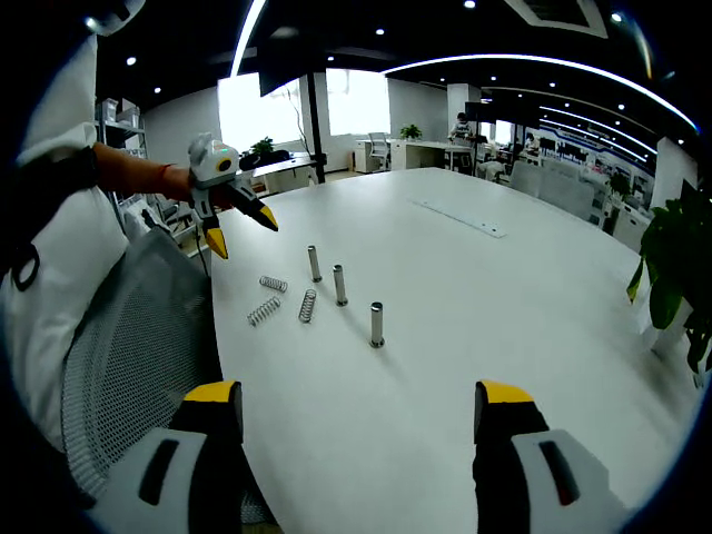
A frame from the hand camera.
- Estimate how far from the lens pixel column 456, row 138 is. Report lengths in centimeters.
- The distance from the camera to pixel column 456, row 138 is 374.2cm.
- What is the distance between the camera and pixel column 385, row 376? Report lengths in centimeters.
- In camera coordinates, pixel column 385, row 376 has a depth of 22.9cm.
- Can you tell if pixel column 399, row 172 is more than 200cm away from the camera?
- Nope
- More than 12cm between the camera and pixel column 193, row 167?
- Yep
